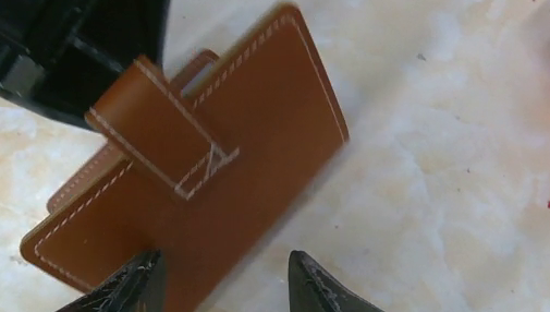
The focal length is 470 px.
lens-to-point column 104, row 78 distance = 149 mm
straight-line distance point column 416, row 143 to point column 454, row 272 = 56 mm
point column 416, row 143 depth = 211 mm
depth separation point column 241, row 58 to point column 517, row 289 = 52 mm
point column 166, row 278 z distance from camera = 155 mm
